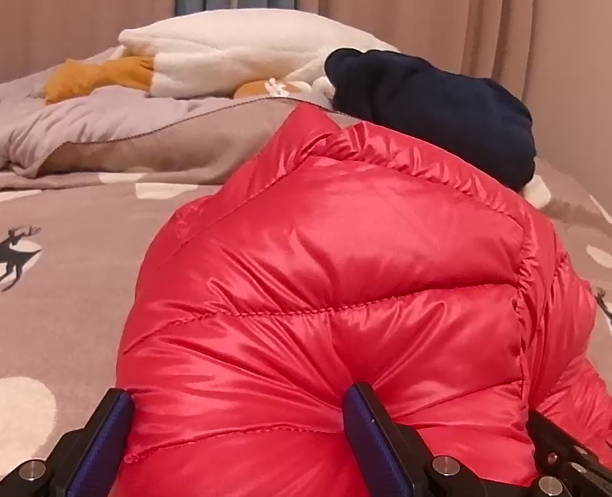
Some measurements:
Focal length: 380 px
By my estimate, the spot at [219, 320] is 11.2 cm from the camera.
By my estimate, the folded navy garment @ [438, 111] is 47.7 cm from the camera.
By my estimate, the white plush toy @ [233, 41] is 55.6 cm from the camera.
